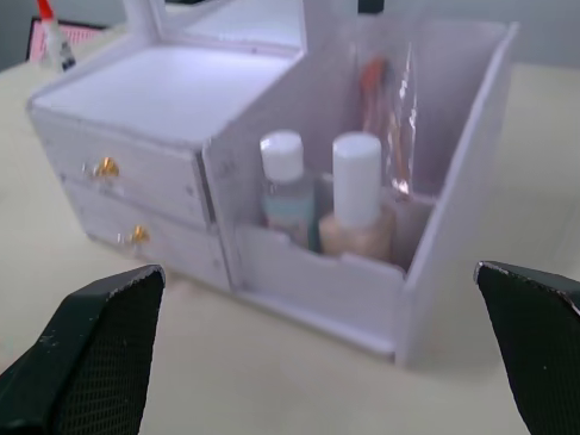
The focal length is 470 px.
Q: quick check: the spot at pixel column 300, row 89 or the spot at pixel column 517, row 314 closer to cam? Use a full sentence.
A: Depth-wise, of the spot at pixel column 300, row 89 and the spot at pixel column 517, row 314, the nearer is the spot at pixel column 517, row 314.
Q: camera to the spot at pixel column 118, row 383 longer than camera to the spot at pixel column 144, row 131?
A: no
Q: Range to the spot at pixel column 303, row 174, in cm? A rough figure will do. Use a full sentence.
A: The camera is separated from the spot at pixel column 303, row 174 by 25 centimetres.
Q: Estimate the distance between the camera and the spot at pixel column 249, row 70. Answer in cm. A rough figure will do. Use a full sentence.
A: The range from the camera to the spot at pixel column 249, row 70 is 31 centimetres.
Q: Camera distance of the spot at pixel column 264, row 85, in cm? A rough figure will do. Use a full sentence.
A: Looking through the camera, the spot at pixel column 264, row 85 is about 27 centimetres away.
